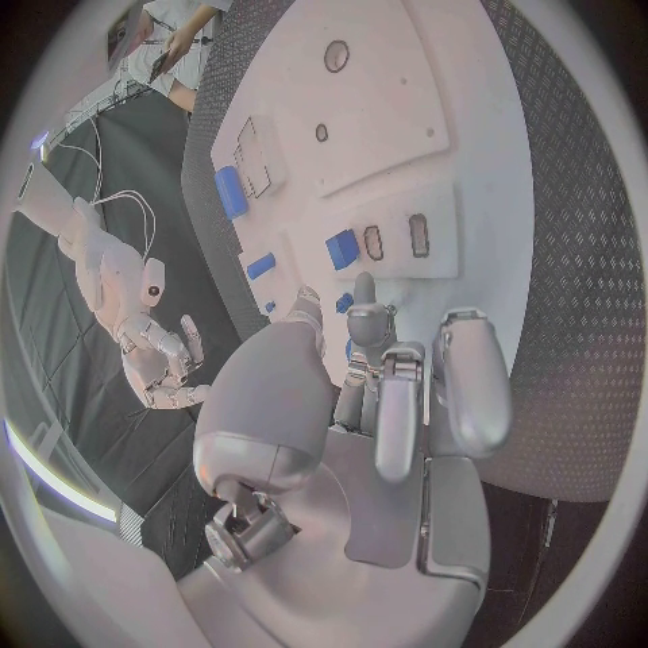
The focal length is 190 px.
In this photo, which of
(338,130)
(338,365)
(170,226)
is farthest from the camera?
(170,226)

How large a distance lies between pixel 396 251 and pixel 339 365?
0.16m

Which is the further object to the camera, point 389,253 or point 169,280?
point 169,280

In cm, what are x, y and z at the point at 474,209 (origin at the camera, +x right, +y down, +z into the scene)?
(8.8, -5.5, 8.0)

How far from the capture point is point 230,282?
0.41m

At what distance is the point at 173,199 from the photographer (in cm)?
68.1

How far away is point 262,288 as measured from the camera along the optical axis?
0.28m

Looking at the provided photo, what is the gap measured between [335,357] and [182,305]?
38.28 inches

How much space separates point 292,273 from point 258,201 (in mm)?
90

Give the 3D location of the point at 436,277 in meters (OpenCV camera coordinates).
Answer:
(0.075, -0.026, 0.110)

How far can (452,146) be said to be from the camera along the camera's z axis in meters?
0.07

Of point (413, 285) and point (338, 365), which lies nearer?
point (413, 285)

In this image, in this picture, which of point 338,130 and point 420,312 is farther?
point 420,312

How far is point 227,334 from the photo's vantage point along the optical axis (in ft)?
3.29

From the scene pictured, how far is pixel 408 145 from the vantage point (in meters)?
0.08

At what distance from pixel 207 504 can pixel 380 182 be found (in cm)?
105.3

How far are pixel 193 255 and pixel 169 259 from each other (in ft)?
0.45

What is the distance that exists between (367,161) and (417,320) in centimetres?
10.7

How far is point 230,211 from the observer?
21.1 cm

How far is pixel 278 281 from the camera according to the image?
0.779 feet

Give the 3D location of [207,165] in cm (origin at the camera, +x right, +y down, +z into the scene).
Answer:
(-23.4, -25.2, 26.4)

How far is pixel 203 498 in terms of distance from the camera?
60.9 cm

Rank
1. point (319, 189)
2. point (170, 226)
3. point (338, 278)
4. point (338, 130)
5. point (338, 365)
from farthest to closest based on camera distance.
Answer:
point (170, 226), point (338, 365), point (338, 278), point (319, 189), point (338, 130)
